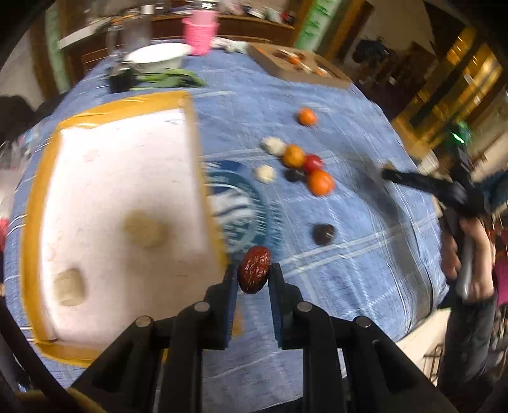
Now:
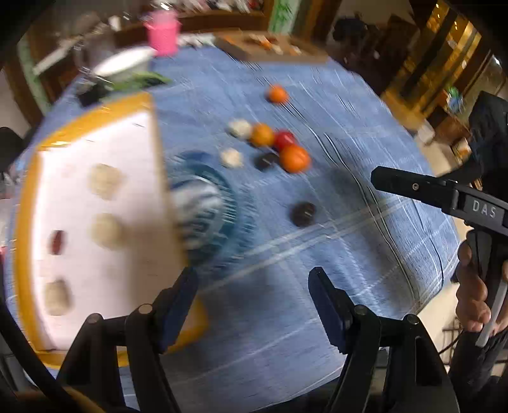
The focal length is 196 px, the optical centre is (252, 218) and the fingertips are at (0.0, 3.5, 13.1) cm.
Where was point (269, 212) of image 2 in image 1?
[294, 229]
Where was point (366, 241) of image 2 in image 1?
[372, 263]
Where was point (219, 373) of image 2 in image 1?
[239, 372]
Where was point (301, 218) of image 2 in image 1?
[321, 238]
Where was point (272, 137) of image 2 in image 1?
[302, 159]
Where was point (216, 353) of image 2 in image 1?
[238, 353]
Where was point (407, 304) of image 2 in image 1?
[400, 322]
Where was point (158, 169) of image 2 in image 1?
[193, 172]
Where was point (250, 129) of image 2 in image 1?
[282, 147]
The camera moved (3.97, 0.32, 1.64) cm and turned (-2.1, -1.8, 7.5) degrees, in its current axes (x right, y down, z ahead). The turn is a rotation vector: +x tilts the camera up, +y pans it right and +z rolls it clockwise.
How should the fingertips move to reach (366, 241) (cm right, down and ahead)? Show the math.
In image 1: (372, 263)
Lens distortion: too large to triangulate
Depth ≈ 20.9 cm
Right of the camera ≈ 13.9 cm
Down from the camera ≈ 2.8 cm
From the fingertips = (right, down, depth) - fingertips = (13.9, 2.8, 20.9) - (0.0, 3.5, 13.1) = (13.9, -0.7, 7.8) cm
Is that point where the fingertips would close? no
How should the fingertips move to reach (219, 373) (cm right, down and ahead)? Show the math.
In image 1: (239, 372)
Lens distortion: too large to triangulate
Depth ≈ 13.1 cm
Right of the camera ≈ -2.9 cm
Down from the camera ≈ 13.6 cm
From the fingertips = (right, down, depth) - fingertips = (-2.9, 13.6, 13.1) - (0.0, 3.5, 13.1) = (-2.9, 10.1, 0.0) cm
Is that point where the fingertips would close? no
